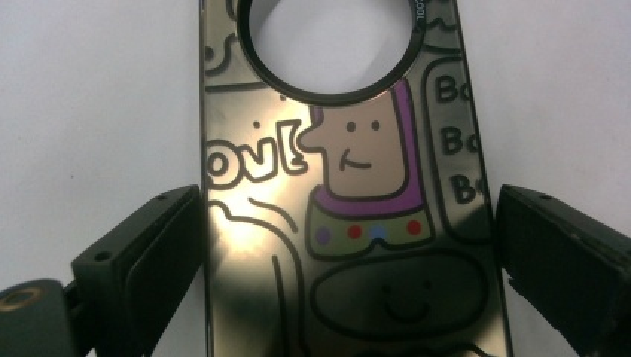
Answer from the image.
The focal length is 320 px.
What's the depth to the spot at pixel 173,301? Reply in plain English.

The depth is 7.2 cm.

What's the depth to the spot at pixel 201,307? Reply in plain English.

The depth is 8.4 cm.

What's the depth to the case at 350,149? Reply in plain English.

The depth is 8.9 cm.

